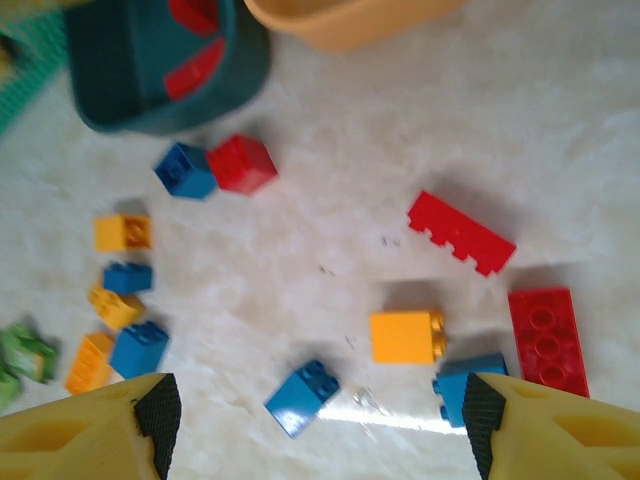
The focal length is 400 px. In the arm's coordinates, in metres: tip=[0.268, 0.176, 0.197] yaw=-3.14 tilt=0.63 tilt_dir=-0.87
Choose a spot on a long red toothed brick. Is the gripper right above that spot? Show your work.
Long red toothed brick: at (462, 232)
Where the gripper would land: (440, 300)
Gap right in the image ≈ 0.017 m
Gap up in the image ≈ 0.044 m
Image right, in the arm's axes = (cos(yaw), sin(yaw)) = (cos(-3.14), sin(-3.14)) = (-1.000, -0.002)
Image up, in the arm's axes = (-sin(yaw), cos(yaw)) = (0.002, -1.000)
Move = gap right × image right + gap up × image up = 0.017 × (-1.000, -0.002) + 0.044 × (0.002, -1.000) = (-0.017, -0.044) m
Goal = tip + move = (0.268, 0.176) + (-0.017, -0.044) = (0.251, 0.132) m
Length of the move = √((-0.017)² + (-0.044)²) = 0.047 m
Lined up (within 0.02 m)? 0.047 ≥ 0.02, so no
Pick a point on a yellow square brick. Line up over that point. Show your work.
Yellow square brick: at (405, 335)
Where the gripper would land: (440, 300)
Gap right in the image ≈ -0.017 m
Gap up in the image ≈ -0.018 m
Image right, in the arm's axes = (cos(yaw), sin(yaw)) = (cos(-3.14), sin(-3.14)) = (-1.000, -0.002)
Image up, in the arm's axes = (-sin(yaw), cos(yaw)) = (0.002, -1.000)
Move = gap right × image right + gap up × image up = -0.017 × (-1.000, -0.002) + (-0.018) × (0.002, -1.000) = (0.017, 0.018) m
Goal = tip + move = (0.268, 0.176) + (0.017, 0.018) = (0.285, 0.194) m
Length of the move = √(0.017² + 0.018²) = 0.025 m
Lined up to begin with (within 0.02 m)? 0.025 ≥ 0.02, so no
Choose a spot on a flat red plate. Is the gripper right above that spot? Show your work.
Flat red plate: at (545, 325)
Where the gripper would land: (440, 300)
Gap right in the image ≈ 0.060 m
Gap up in the image ≈ -0.009 m
Image right, in the arm's axes = (cos(yaw), sin(yaw)) = (cos(-3.14), sin(-3.14)) = (-1.000, -0.002)
Image up, in the arm's axes = (-sin(yaw), cos(yaw)) = (0.002, -1.000)
Move = gap right × image right + gap up × image up = 0.060 × (-1.000, -0.002) + (-0.009) × (0.002, -1.000) = (-0.060, 0.009) m
Goal = tip + move = (0.268, 0.176) + (-0.060, 0.009) = (0.208, 0.185) m
Length of the move = √((-0.060)² + 0.009²) = 0.061 m
Lined up (within 0.02 m)? 0.061 ≥ 0.02, so no
